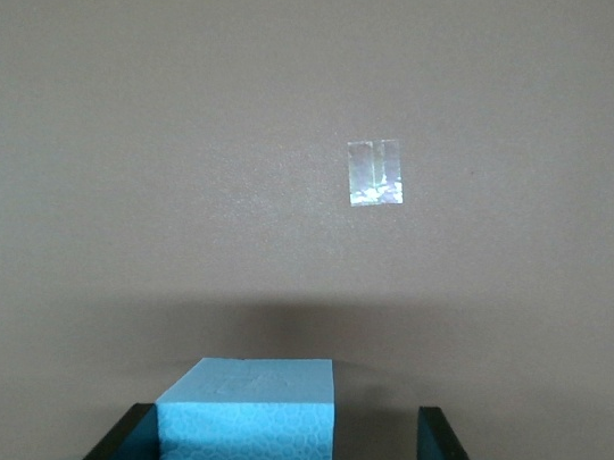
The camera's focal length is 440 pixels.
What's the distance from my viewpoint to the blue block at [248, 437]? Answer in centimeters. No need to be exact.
14 cm

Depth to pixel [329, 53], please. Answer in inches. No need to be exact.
8 in

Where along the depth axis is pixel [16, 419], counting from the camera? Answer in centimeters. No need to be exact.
20 cm

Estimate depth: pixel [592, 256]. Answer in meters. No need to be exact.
0.20 m

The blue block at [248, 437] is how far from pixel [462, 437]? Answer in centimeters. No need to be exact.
11 cm

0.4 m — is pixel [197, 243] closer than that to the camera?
yes

